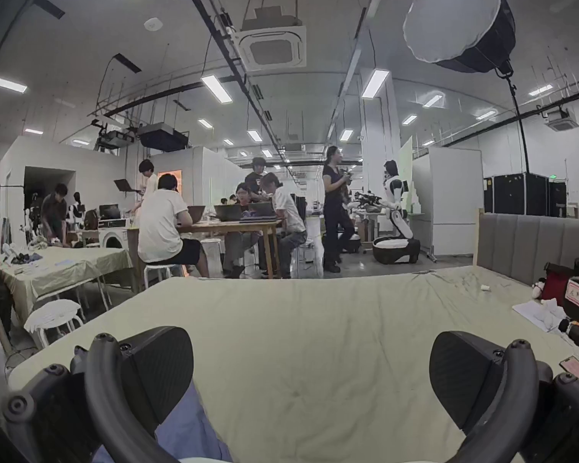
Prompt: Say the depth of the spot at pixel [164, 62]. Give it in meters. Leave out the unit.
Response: 3.64

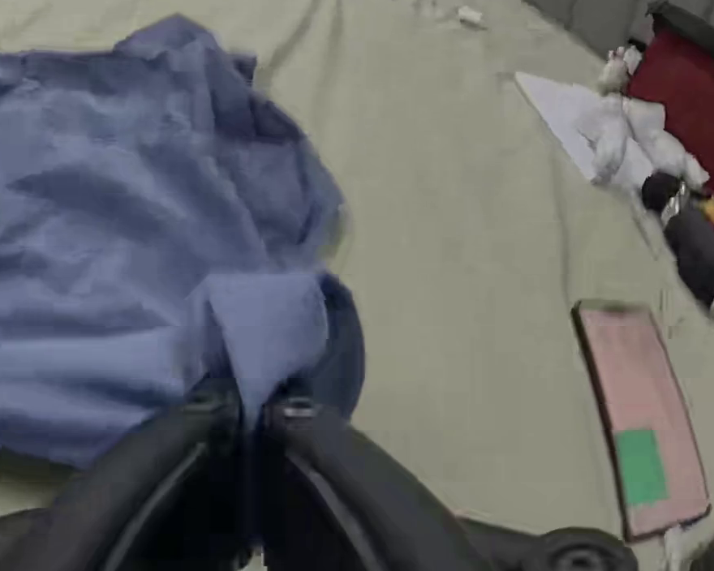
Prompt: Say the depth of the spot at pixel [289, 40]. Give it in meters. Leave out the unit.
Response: 0.50

